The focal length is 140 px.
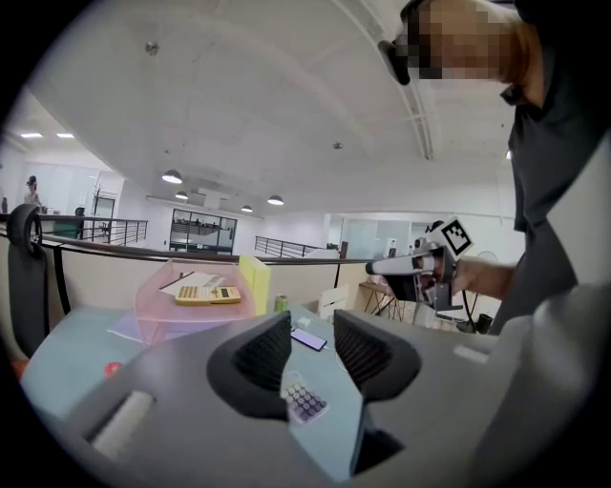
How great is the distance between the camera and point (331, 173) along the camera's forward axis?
4.246 metres

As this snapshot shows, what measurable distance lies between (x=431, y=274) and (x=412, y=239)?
546.8 cm

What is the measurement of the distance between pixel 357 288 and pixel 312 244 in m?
3.670

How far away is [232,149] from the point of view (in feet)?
11.423

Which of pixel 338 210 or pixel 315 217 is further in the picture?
pixel 315 217

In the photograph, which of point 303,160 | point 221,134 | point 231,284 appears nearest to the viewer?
point 231,284

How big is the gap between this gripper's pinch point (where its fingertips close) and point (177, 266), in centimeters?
54.3

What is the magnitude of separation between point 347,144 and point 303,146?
1.123 m

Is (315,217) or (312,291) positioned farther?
(315,217)

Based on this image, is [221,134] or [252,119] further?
[221,134]

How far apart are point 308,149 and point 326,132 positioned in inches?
30.57

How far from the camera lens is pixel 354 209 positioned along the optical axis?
3.790 m

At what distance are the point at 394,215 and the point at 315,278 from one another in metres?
4.768

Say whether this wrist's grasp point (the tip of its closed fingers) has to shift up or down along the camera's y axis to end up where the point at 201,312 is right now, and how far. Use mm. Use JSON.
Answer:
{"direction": "down", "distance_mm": 91}

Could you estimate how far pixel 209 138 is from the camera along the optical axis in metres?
2.905

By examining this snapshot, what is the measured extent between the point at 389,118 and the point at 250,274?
3.332 meters

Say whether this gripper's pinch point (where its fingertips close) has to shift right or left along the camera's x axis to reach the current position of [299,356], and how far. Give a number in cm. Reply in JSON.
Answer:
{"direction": "left", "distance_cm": 3.9}

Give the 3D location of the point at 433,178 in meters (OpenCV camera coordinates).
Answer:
(2.794, -1.398, 2.429)

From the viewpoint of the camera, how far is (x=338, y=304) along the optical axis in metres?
1.085

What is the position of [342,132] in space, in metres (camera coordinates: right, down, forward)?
(0.754, -2.408, 2.660)

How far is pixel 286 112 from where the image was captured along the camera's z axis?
2.286m

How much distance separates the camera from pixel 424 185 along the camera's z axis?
101.77 inches

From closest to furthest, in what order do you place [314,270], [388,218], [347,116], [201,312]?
[201,312]
[314,270]
[347,116]
[388,218]

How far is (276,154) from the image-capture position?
381.6 centimetres

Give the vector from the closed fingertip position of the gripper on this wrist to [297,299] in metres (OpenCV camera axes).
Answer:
(-0.083, 0.372, 0.891)

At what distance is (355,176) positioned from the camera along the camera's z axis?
3.720 m

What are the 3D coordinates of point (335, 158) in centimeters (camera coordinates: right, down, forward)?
(79.3, -237.3, 373.7)
